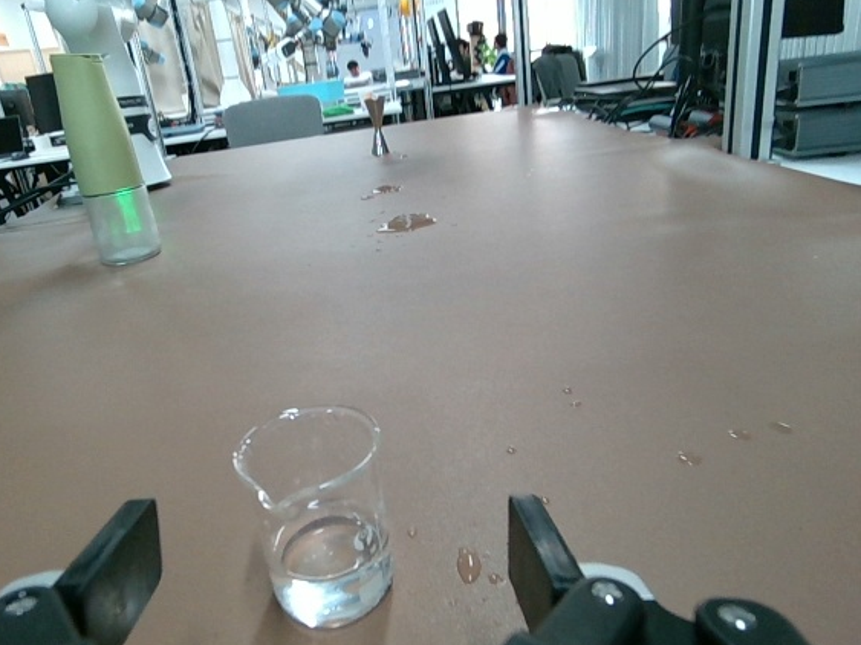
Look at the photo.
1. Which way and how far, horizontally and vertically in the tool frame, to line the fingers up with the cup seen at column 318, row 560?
Left by 0.9 cm; down by 4.2 cm.
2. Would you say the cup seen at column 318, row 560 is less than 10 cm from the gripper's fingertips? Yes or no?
Yes.
